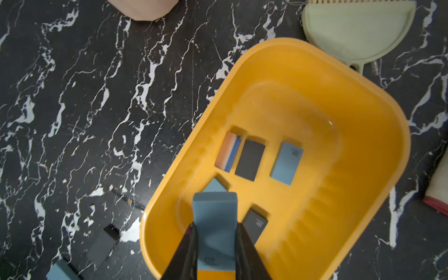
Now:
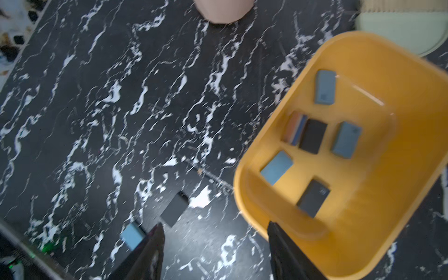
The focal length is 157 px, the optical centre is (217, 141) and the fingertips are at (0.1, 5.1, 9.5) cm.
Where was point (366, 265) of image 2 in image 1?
out of view
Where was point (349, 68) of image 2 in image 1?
[286, 79]
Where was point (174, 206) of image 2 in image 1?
[101, 243]
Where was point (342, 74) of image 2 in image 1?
[281, 84]
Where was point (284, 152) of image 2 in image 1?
[217, 180]
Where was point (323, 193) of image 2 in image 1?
[259, 226]
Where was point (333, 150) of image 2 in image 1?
[271, 176]
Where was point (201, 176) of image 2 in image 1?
[131, 207]
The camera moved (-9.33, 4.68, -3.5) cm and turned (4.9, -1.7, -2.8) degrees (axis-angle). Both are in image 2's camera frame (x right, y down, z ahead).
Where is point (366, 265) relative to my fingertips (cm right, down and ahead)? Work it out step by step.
Match in image 1: out of view, so can't triangulate
Depth by eye ≈ 15.7 cm
Right of the camera ≈ 14.9 cm
Down from the camera ≈ 11.6 cm
From the fingertips = (right, down, depth) − fingertips = (14.9, 11.6, 15.7) − (0.1, 5.1, 9.5) = (14.8, 6.5, 6.2) cm
Would closing now pinch that exact spot? no
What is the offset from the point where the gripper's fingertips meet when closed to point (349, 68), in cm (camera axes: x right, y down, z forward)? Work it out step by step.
Match in image 1: (286, 79)
Lens distortion: small
Corrected for the turn = (286, 79) rotated by (-4.9, 1.7, 2.8) degrees = (292, 97)
Disparity in x = 292 − 349 = -57 px
Pixels from centre = 292 − 217 = 75 px
Depth = (focal length × move right − pixels from centre × move ahead) ÷ disparity = (157 × (-9.33) − 75 × (-3.5)) ÷ (-57) = (-1464.81 − (-262.5)) ÷ (-57) = -1202.31 ÷ (-57) = 21.1 cm
Right of the camera ≈ 17.8 cm
Down from the camera ≈ -9.1 cm
From the fingertips = (right, down, depth) − fingertips = (17.8, -9.1, 21.1) − (0.1, 5.1, 9.5) = (17.7, -14.2, 11.6) cm
Would closing now pinch that exact spot? no
